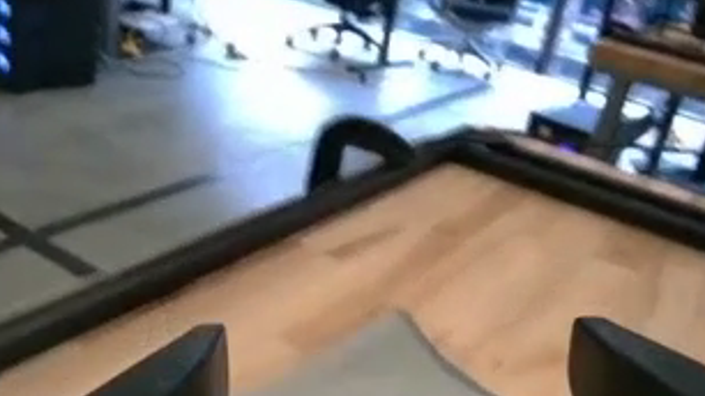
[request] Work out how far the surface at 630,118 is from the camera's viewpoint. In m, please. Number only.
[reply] 2.41
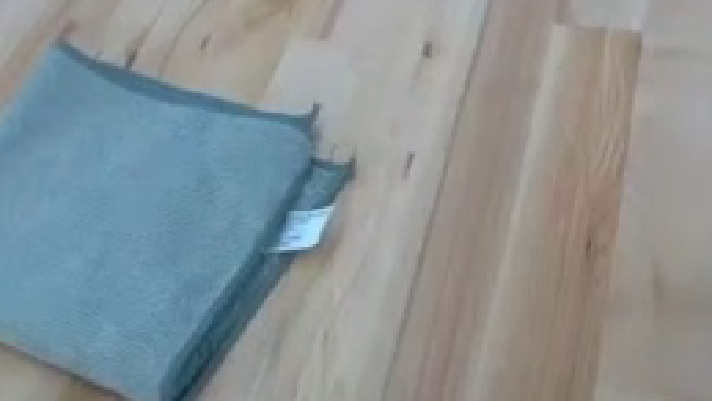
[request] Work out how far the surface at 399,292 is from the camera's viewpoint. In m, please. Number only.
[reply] 0.37
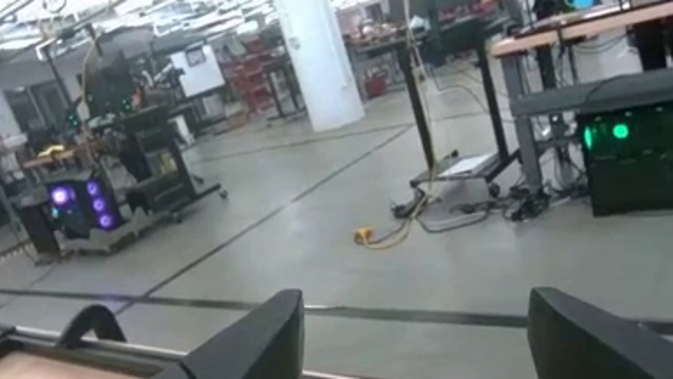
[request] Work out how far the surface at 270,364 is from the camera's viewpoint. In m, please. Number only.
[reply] 0.08
